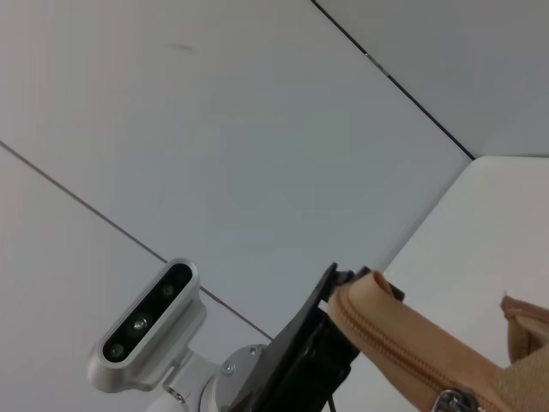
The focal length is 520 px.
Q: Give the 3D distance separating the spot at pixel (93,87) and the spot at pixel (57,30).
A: Roughly 76 millimetres in a straight line.
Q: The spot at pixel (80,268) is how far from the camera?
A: It's about 682 millimetres away.
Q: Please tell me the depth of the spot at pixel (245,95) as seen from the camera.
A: Around 703 millimetres.
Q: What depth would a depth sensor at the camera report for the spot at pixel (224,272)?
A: It's roughly 729 millimetres from the lens.
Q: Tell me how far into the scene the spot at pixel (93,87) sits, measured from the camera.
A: The camera is 655 millimetres from the spot at pixel (93,87).
